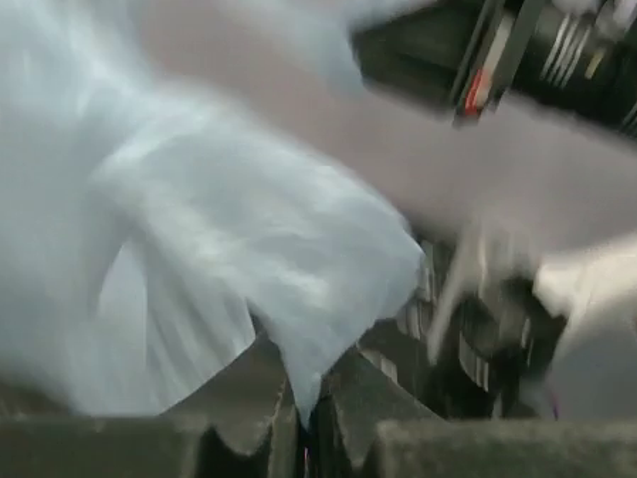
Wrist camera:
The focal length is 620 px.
Which one's nearer, the surface at (x=268, y=380) or the surface at (x=552, y=81)?
A. the surface at (x=552, y=81)
B. the surface at (x=268, y=380)
B
Roughly how much farther back than the surface at (x=256, y=386) is the surface at (x=620, y=378)?
A. 931 millimetres
B. 345 millimetres
C. 567 millimetres
C
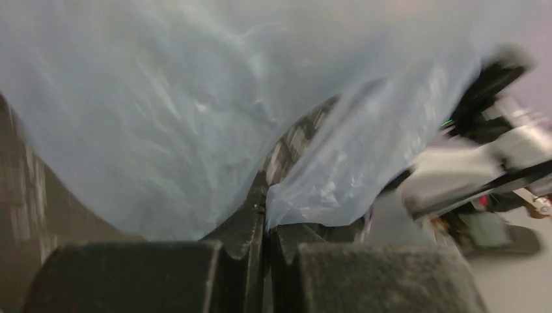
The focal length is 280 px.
Which one's nearer, the surface at (x=101, y=237) or the surface at (x=276, y=240)?
A. the surface at (x=101, y=237)
B. the surface at (x=276, y=240)
B
